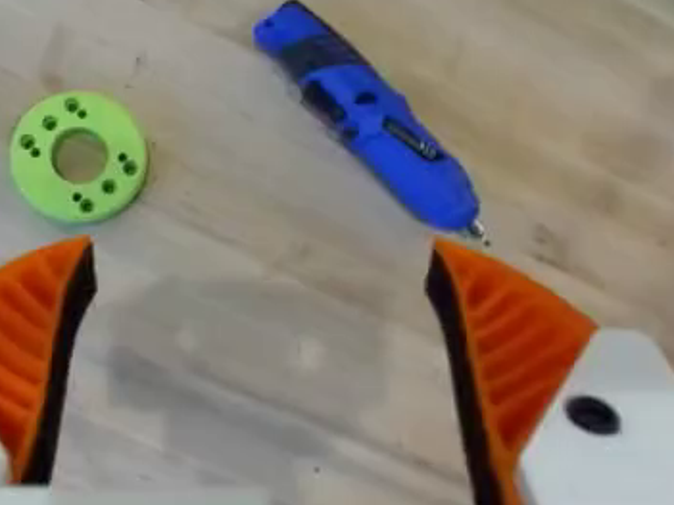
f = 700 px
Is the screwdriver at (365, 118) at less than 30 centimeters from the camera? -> No
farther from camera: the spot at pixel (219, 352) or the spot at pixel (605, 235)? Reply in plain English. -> That would be the spot at pixel (605, 235).
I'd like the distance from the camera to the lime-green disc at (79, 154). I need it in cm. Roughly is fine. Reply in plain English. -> I'd say 47 centimeters.
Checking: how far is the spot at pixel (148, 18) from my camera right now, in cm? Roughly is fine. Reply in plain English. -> 49 centimeters from the camera.
